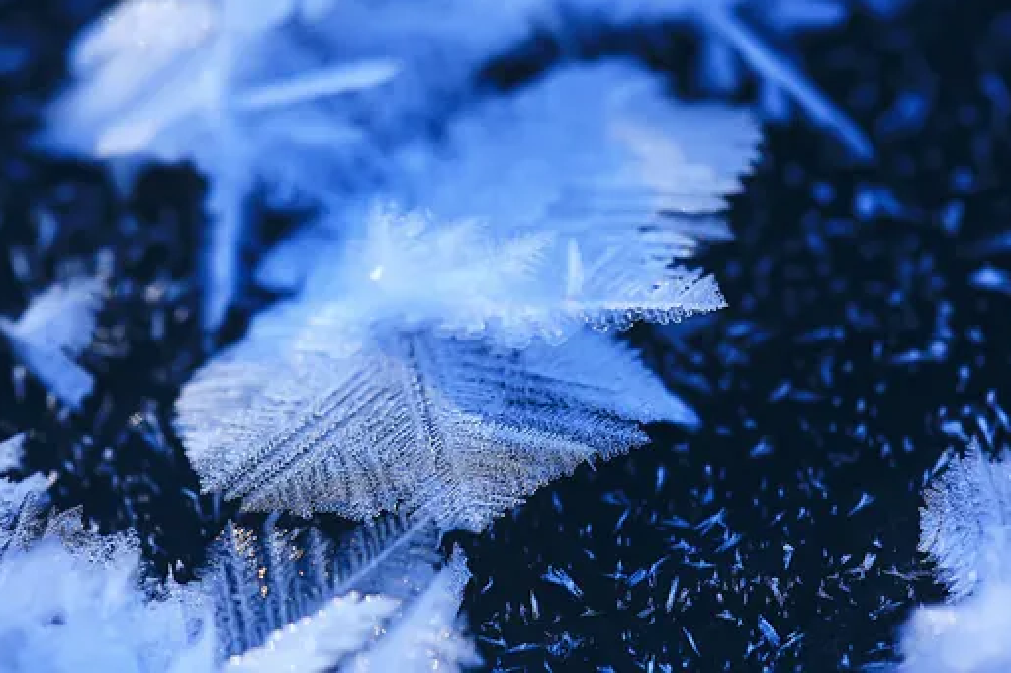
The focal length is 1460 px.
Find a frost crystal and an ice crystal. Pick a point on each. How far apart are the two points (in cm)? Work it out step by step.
Frost crystal: at (412, 422), depth ~ 5.6 cm
Ice crystal: at (58, 335), depth ~ 5.5 cm
Offset across the image ~ 1.4 cm
Depth offset = 5.6 - 5.5 = 0.1 cm
Distance = sqrt(offset across the image**2 + depth offset**2) = sqrt(1.4**2 + 0.1**2) = 1.4 cm
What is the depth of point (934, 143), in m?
0.053
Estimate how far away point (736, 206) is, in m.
0.054
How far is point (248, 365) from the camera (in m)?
0.054
